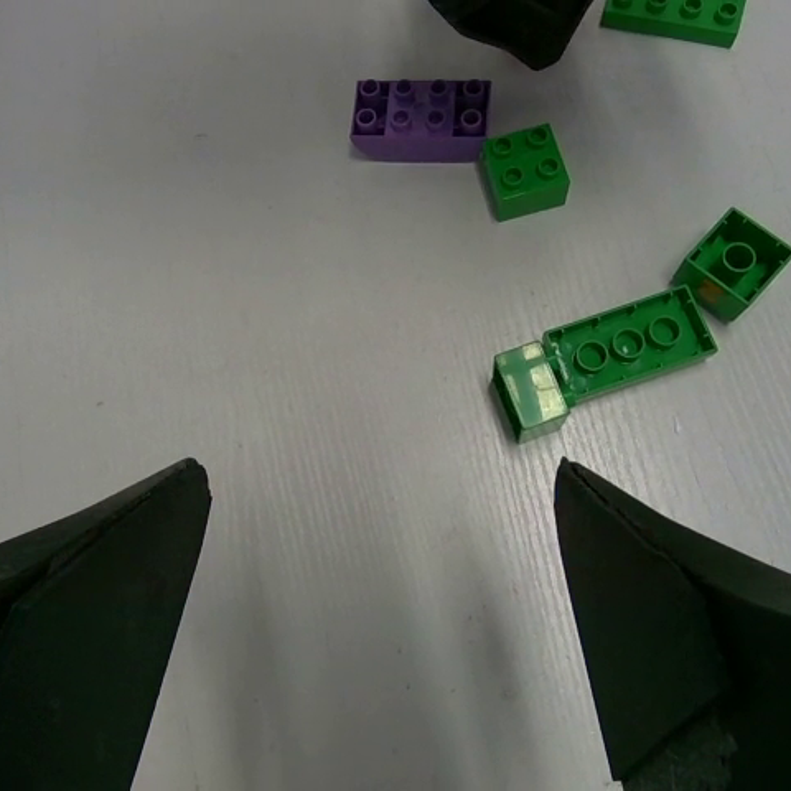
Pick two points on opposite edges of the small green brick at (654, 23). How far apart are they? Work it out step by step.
Physical size ~ 6.3 cm
Endpoints: (602, 23), (740, 23)
Size in pixels = 740 - 602 = 138 px
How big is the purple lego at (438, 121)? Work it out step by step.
Physical size ~ 6.1 cm
Endpoints: (353, 121), (486, 121)
Size in pixels = 486 - 353 = 133 px
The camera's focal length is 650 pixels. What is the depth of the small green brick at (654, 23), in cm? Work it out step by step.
Distance from the camera = focal length * physical size / size in pixels = 650 * 6.3 / 138 = 29.7 cm
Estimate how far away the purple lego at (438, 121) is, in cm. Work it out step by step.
Distance from the camera = focal length * physical size / size in pixels = 650 * 6.1 / 133 = 29.8 cm
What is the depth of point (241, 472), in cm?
28.4
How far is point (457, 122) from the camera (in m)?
0.30
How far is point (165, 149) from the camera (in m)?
0.33
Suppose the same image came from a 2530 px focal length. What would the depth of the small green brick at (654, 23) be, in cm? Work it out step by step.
Distance from the camera = focal length * physical size / size in pixels = 2530 * 6.3 / 138 = 115.5 cm
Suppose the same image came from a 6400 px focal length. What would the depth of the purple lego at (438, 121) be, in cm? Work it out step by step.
Distance from the camera = focal length * physical size / size in pixels = 6400 * 6.1 / 133 = 293.5 cm
